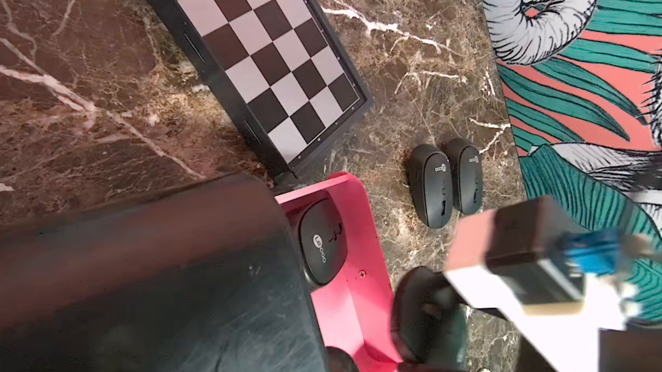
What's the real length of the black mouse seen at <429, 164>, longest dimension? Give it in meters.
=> 0.096 meters
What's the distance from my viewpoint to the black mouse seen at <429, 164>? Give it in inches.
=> 16.7 inches
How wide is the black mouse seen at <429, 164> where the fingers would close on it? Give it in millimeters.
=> 54 millimeters
